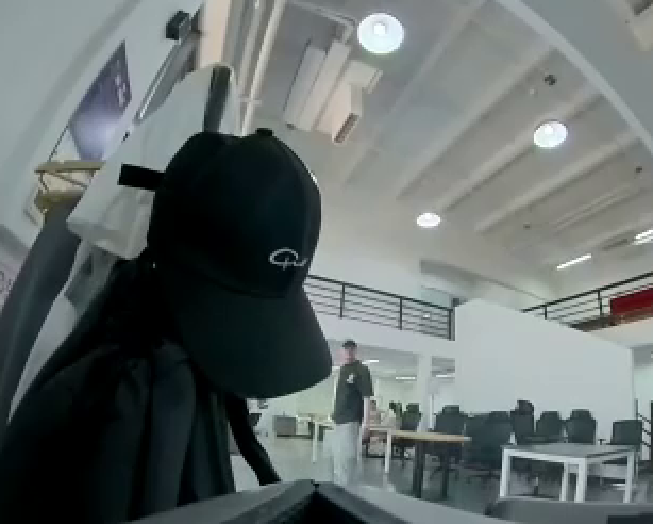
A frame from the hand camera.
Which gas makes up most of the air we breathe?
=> Nitrogen
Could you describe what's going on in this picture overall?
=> This is a bright indoor space with a high white ceiling, an upper level with railings, and desks and office chairs further back. Dark and pale clothing or fabric hangs close to the camera, along with some headwear. Someone is standing in the background.
Does the camera see the spot at pixel (307, 33) at a greater distance than the cap located at (245, 269)?
=> Yep
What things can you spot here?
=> I can see a black cap, hanging fabric, a standing person, tables, black office chairs, railings and ceiling lights.
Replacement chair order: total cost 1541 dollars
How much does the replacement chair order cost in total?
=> 1541 dollars
does the camera sit more than 10 m from the spot at pixel (469, 113)
=> Nope
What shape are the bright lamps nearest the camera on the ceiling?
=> Round
How far is the cap located at (245, 269) located from the spot at pixel (307, 82) in m? No need to be exact.
=> 4.9 m
How far is the spot at pixel (307, 82) from me, looking through this camera in m? No need to be exact.
=> 4.4 m
